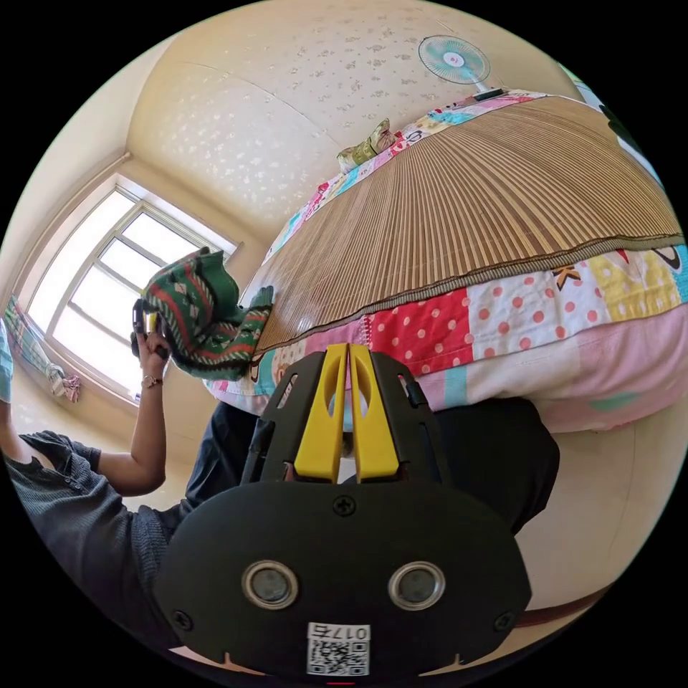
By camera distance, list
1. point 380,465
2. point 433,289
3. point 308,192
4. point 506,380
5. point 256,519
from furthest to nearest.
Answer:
point 308,192 → point 433,289 → point 506,380 → point 380,465 → point 256,519

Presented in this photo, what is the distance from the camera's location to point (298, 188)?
154.5cm

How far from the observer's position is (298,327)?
0.418 metres

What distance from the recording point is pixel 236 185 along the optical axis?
1584 millimetres

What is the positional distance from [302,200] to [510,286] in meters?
2.126

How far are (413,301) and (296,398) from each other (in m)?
0.196

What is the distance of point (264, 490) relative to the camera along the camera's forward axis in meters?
0.046

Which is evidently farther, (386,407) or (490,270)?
(490,270)

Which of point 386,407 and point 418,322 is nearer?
point 386,407

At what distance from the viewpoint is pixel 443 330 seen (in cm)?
19.5

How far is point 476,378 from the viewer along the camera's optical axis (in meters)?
0.162

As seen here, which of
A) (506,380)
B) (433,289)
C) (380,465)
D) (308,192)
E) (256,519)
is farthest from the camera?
(308,192)

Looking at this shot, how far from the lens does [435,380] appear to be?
0.195m

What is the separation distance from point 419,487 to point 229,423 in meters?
0.736

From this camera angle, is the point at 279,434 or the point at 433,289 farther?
the point at 433,289

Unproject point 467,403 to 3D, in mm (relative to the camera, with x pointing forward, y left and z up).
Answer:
(168, -117, -49)

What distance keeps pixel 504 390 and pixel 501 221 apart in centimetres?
21.7

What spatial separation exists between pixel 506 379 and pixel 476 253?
15.1cm

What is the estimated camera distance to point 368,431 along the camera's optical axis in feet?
0.232

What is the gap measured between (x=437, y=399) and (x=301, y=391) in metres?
0.156

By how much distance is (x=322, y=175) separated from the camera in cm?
142.3

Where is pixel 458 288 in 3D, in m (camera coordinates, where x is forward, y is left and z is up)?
(0.193, -0.124, 0.070)

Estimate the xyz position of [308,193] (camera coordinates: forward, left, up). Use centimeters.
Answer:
(156.7, 34.9, 151.9)
